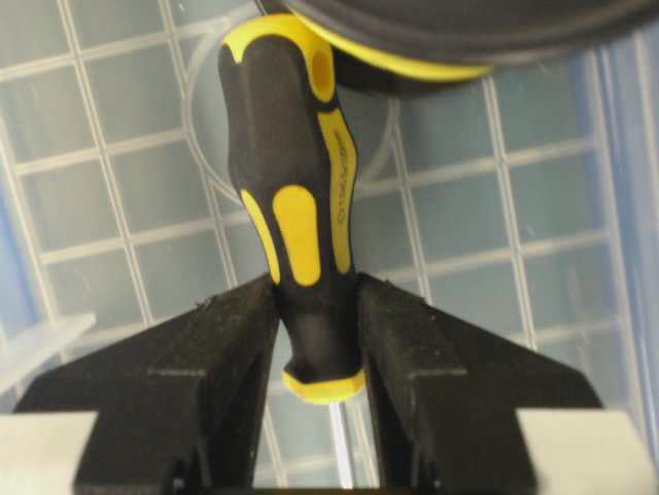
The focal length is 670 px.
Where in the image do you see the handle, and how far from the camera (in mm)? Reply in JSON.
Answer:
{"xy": [299, 205], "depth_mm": 124}

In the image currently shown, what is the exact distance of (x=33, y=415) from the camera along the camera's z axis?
7.9 cm

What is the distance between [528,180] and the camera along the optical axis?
0.578ft

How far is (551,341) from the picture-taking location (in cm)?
18.7

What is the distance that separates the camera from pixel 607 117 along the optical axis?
17.3 centimetres

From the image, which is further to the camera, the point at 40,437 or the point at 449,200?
the point at 449,200

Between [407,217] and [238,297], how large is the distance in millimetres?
67

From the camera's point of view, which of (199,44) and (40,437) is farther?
(199,44)

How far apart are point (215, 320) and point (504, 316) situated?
0.099 metres

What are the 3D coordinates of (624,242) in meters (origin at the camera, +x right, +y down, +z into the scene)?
(0.080, -0.004, 0.180)

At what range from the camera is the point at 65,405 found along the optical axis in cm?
8.1

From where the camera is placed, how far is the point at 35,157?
7.29 inches

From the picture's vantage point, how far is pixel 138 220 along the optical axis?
18.8cm

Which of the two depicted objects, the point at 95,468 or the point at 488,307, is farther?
the point at 488,307

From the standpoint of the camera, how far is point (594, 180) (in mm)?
176

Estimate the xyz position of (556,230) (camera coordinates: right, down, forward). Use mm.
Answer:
(62, -7, 179)

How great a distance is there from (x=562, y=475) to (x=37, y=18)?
168mm

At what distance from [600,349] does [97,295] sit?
144 millimetres
